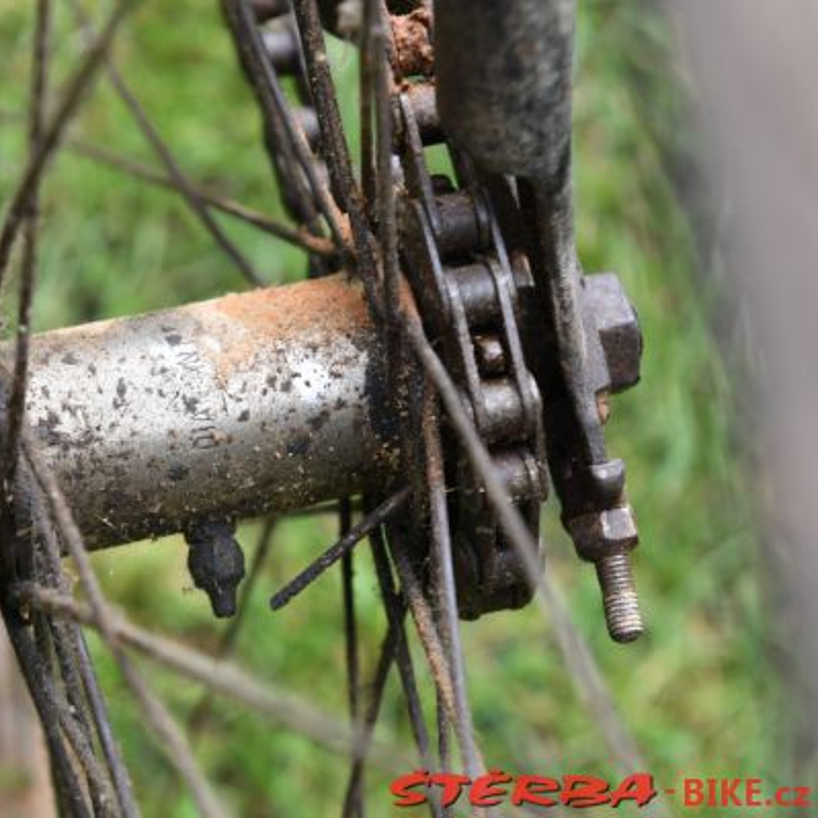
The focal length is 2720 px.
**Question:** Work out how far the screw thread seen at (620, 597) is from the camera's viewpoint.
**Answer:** 391 millimetres

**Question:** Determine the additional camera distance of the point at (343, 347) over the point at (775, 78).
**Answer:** 116 millimetres

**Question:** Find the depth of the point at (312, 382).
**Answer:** 389 millimetres

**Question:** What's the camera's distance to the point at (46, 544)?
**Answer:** 382 millimetres

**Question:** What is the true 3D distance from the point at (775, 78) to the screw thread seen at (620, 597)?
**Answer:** 131 millimetres

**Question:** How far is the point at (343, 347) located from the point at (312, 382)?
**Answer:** 7 millimetres

